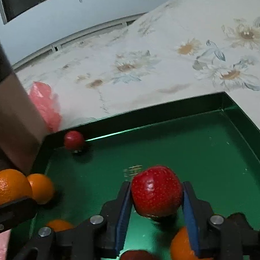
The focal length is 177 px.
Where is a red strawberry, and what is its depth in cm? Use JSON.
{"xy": [156, 194], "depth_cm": 10.0}
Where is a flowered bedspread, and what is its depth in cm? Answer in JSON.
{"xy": [233, 42], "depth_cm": 40.3}
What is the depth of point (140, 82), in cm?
37.3
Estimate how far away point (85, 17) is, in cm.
140.7
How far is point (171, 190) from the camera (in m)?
0.102
